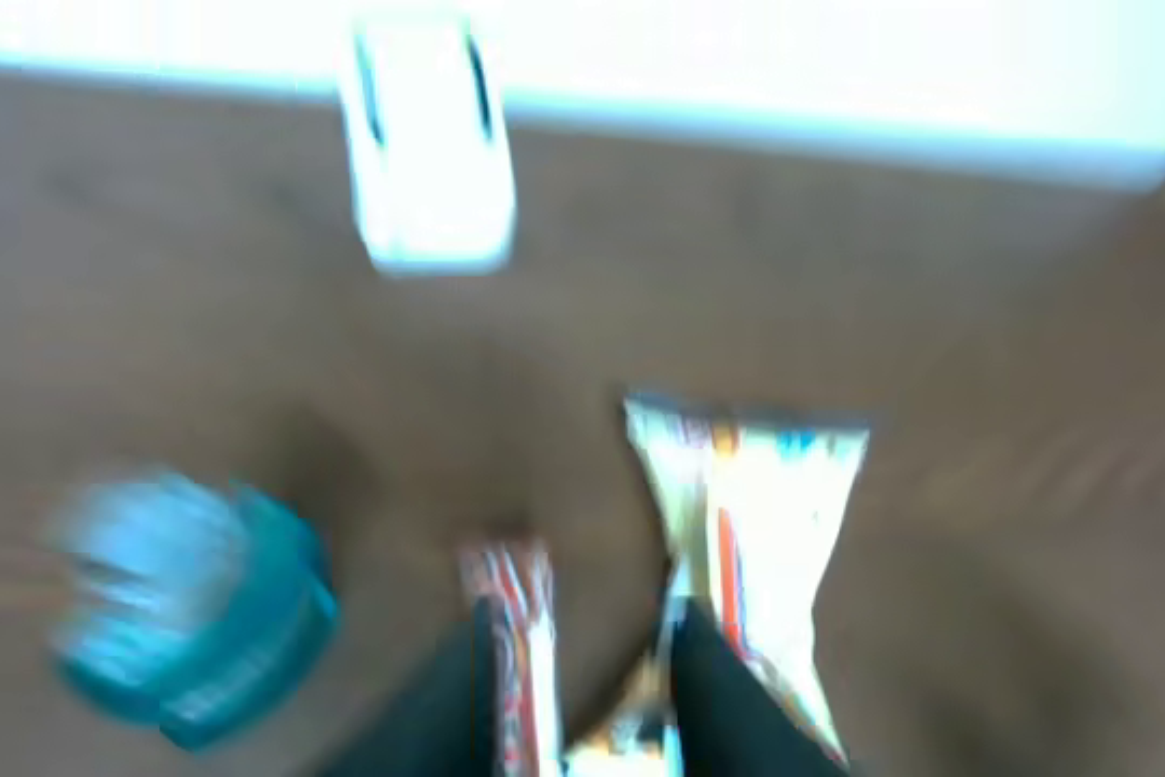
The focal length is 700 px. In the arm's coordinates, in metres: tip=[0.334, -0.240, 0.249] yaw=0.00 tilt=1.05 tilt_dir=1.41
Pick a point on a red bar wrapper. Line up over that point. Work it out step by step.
Red bar wrapper: at (510, 579)
Going straight down, the gripper lands at: (414, 773)
Offset right in the image ≈ 0.035 m
Offset up in the image ≈ 0.087 m
Image right, in the arm's axes = (cos(yaw), sin(yaw)) = (cos(0.00), sin(0.00)) = (1.000, 0.000)
Image up, in the arm's axes = (-sin(yaw), cos(yaw)) = (0.000, 1.000)
Move = offset right × image right + offset up × image up = 0.035 × (1.000, 0.000) + 0.087 × (0.000, 1.000) = (0.035, 0.087) m
New position = tip + move = (0.334, -0.240) + (0.035, 0.087) = (0.369, -0.153) m
Length of the move = √(0.035² + 0.087²) = 0.094 m
Lined up to begin with (within 0.02 m)? 0.094 ≥ 0.02, so no
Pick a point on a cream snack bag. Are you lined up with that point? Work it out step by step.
Cream snack bag: at (749, 471)
Going straight down, the gripper lands at: (414, 773)
Offset right in the image ≈ 0.137 m
Offset up in the image ≈ 0.128 m
Image right, in the arm's axes = (cos(yaw), sin(yaw)) = (cos(0.00), sin(0.00)) = (1.000, 0.000)
Image up, in the arm's axes = (-sin(yaw), cos(yaw)) = (0.000, 1.000)
Move = offset right × image right + offset up × image up = 0.137 × (1.000, 0.000) + 0.128 × (0.000, 1.000) = (0.137, 0.128) m
New position = tip + move = (0.334, -0.240) + (0.137, 0.128) = (0.471, -0.112) m
Length of the move = √(0.137² + 0.128²) = 0.187 m
Lined up (within 0.02 m)? 0.187 ≥ 0.02, so no
